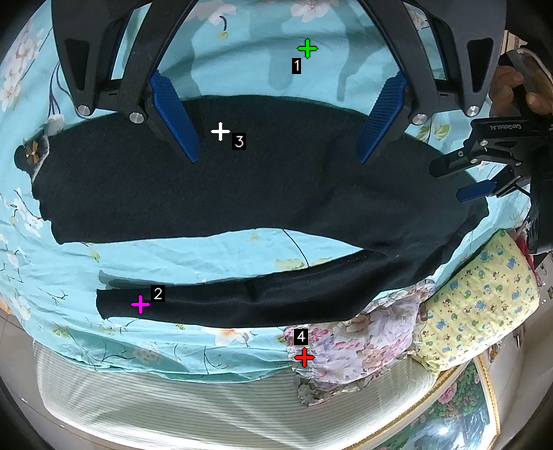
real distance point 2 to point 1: 0.299 m
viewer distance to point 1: 0.103 m
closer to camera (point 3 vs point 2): point 3
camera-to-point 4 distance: 0.457 m
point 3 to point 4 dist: 0.530 m
